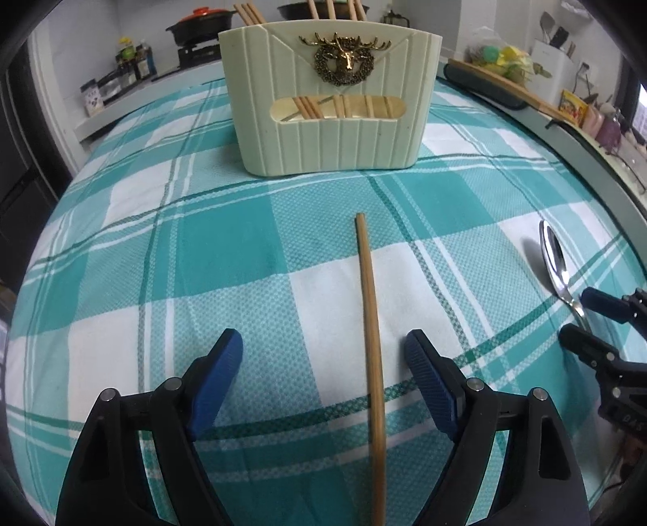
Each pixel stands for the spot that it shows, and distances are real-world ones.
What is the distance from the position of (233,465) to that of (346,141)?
211 mm

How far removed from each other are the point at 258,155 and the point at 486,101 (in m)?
0.558

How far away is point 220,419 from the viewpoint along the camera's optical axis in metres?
0.092

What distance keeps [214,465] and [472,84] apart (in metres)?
0.716

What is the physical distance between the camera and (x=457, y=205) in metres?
0.172

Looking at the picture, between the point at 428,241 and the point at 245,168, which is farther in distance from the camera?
the point at 245,168

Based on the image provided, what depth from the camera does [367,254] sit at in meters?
0.141

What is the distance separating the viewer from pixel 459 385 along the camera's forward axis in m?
0.069

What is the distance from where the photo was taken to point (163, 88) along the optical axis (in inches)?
15.65

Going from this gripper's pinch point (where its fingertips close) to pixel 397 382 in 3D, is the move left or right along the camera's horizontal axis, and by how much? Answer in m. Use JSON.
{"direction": "right", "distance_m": 0.035}

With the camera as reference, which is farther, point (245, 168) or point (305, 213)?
point (245, 168)

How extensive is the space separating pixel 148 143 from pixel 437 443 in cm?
43.9

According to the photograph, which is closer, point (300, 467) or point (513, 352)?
point (300, 467)

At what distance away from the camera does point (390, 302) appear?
4.93 inches

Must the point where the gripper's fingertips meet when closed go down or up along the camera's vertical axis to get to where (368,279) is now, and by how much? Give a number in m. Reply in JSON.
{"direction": "up", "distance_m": 0.029}

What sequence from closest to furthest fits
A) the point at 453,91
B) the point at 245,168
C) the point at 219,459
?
the point at 219,459
the point at 245,168
the point at 453,91

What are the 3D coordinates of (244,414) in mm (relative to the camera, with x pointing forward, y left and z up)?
(95, 34, -66)

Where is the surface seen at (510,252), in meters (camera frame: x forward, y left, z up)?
(0.146, -0.139, 0.012)

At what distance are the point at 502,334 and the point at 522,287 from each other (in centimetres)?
4.4

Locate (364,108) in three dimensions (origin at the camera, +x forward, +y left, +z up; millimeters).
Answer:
(150, -30, 113)

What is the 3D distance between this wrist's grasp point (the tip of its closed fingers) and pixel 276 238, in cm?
6.3

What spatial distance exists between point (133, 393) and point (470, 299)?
19.6 cm

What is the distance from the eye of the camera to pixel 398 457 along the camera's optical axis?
0.082 meters

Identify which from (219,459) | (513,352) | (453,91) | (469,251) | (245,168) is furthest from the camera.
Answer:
(453,91)

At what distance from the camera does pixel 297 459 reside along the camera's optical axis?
0.274 ft

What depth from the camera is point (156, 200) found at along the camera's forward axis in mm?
181

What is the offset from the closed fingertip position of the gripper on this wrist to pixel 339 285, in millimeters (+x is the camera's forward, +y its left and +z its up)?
(2, -10, 26)
